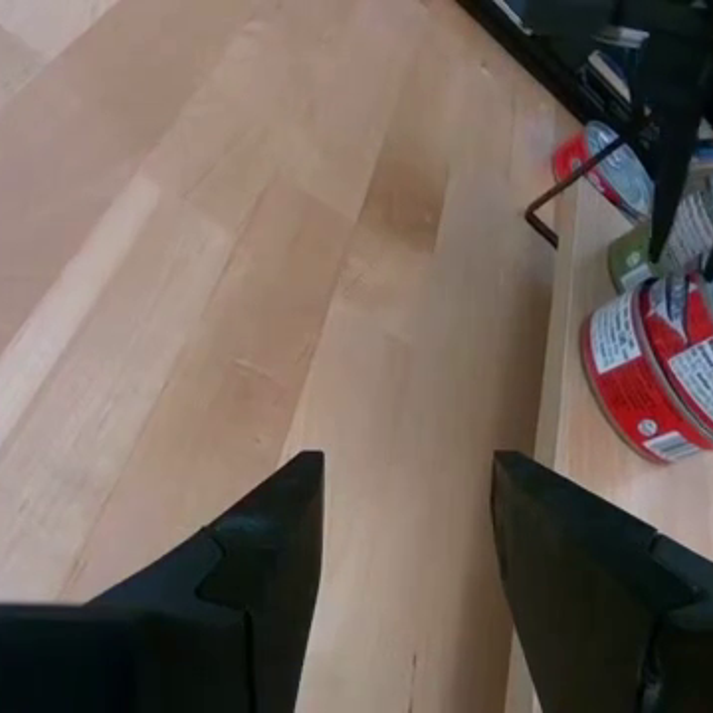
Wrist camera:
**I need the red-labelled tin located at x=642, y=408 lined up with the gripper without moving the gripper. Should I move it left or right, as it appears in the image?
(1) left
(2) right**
(1)

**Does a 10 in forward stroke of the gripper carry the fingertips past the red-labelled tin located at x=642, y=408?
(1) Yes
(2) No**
(1)

